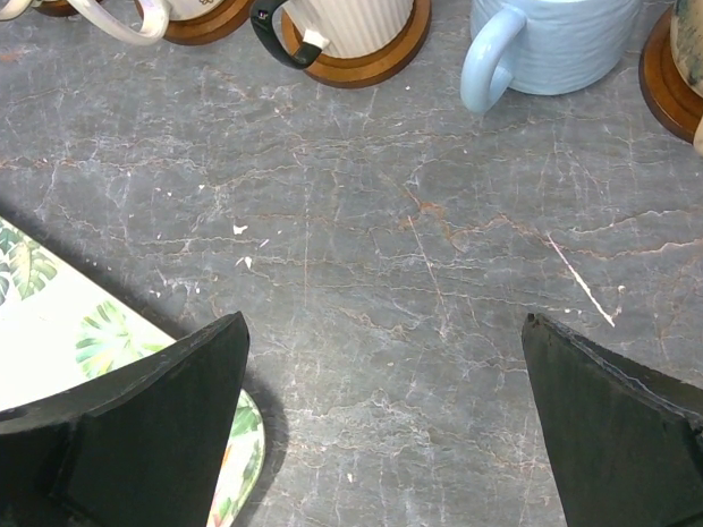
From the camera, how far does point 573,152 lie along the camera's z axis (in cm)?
30.4

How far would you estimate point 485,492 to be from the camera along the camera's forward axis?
0.931ft

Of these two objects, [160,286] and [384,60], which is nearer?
[384,60]

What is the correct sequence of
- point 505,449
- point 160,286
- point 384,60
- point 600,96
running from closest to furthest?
point 505,449 < point 600,96 < point 384,60 < point 160,286

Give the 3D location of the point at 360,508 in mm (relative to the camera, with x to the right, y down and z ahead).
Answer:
(6, 152, 301)

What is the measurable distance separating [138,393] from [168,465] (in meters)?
0.02

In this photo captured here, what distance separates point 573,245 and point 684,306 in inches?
2.84

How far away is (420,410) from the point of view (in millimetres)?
302

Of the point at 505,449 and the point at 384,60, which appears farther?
the point at 384,60

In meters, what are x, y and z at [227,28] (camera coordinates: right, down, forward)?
(-0.094, -0.179, 0.382)

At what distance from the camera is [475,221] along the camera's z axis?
1.026ft

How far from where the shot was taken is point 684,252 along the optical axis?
0.28 m

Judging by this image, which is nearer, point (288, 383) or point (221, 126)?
point (288, 383)

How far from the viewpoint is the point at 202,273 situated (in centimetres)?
35.7

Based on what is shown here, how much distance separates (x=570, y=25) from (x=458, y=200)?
117mm

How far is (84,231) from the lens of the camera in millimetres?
389

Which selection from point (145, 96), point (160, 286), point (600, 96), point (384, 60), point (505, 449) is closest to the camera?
point (505, 449)

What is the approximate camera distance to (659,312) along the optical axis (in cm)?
27.5

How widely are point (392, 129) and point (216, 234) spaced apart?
14.6cm

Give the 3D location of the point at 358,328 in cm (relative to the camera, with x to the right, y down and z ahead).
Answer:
(0.6, 4.2, 32.1)

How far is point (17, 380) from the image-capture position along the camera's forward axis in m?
0.37

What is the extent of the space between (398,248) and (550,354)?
0.674 ft
